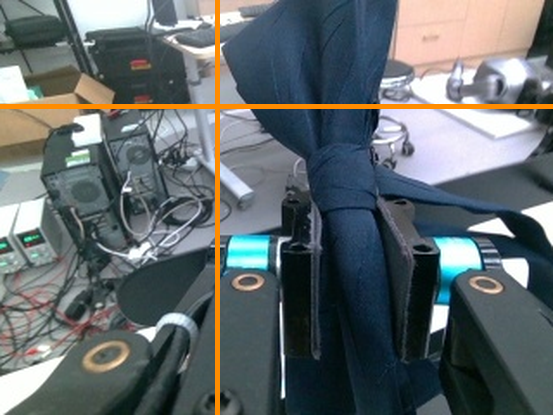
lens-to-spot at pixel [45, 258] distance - 1424 millimetres.
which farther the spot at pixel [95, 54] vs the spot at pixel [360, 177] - The spot at pixel [95, 54].
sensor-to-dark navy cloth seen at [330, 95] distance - 96 millimetres.
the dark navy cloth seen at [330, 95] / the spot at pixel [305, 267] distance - 45 millimetres.
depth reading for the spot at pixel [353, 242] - 88 millimetres.
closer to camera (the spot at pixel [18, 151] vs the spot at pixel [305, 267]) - The spot at pixel [305, 267].
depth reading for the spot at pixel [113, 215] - 1360 millimetres.
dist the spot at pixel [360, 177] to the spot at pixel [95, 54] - 2695 millimetres.
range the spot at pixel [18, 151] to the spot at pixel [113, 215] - 1169 millimetres.
